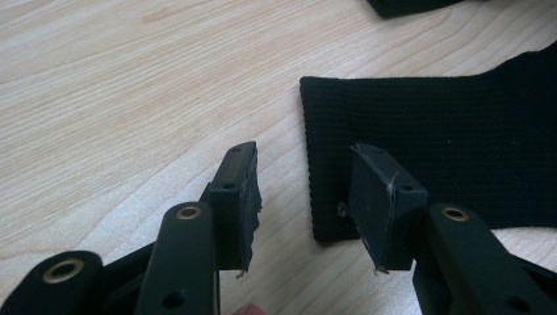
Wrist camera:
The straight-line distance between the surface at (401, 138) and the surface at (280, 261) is 0.074 metres.
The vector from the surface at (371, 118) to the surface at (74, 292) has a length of 0.120 metres.
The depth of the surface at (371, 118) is 0.130 metres.
